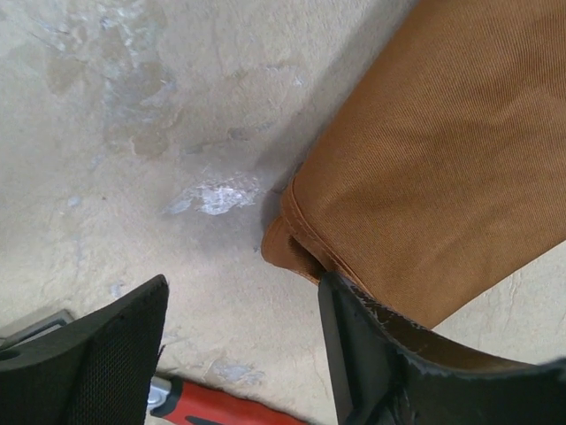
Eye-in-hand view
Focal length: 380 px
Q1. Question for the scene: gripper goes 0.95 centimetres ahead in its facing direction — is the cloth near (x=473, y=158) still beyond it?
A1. Yes.

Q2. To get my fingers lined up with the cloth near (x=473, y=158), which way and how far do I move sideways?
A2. 8.0 centimetres right.

